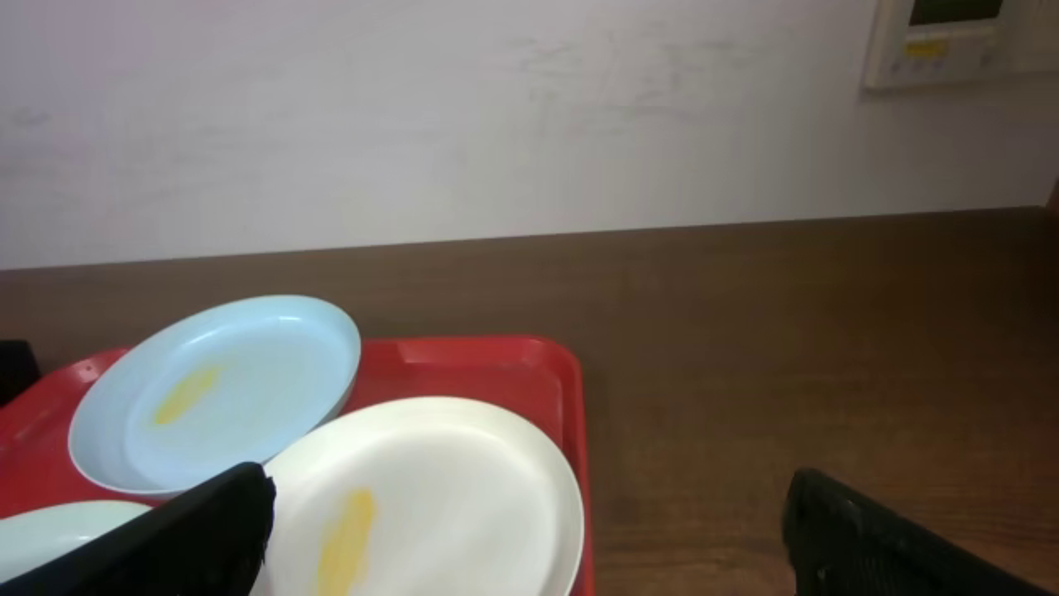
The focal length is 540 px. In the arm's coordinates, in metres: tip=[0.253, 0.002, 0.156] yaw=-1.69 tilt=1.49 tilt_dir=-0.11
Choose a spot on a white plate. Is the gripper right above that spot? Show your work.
White plate: at (447, 487)
Going straight down, the gripper lands: below the picture
Gap right in the picture: about -0.058 m
Gap up in the picture: about 0.147 m
Picture right, in the arm's axes = (cos(yaw), sin(yaw)) = (cos(-1.69), sin(-1.69)) = (-0.119, -0.993)
Picture up, in the arm's axes = (-sin(yaw), cos(yaw)) = (0.993, -0.119)
Move = gap right * picture right + gap up * picture up = -0.058 * (-0.119, -0.993) + 0.147 * (0.993, -0.119) = (0.153, 0.040) m
Target = tip + move = (0.253, 0.002) + (0.153, 0.040) = (0.406, 0.042) m
Distance to move = sqrt(0.153^2 + 0.040^2) = 0.158 m
Lined up (within 0.02 m)? 0.158 >= 0.02, so no
